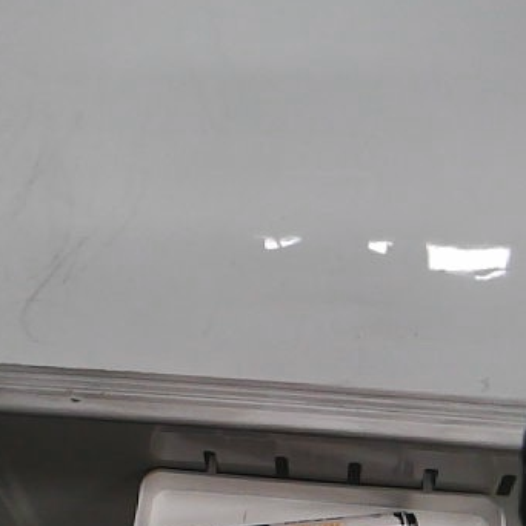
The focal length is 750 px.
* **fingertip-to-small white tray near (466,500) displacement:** Right 12 centimeters, down 19 centimeters and forward 23 centimeters
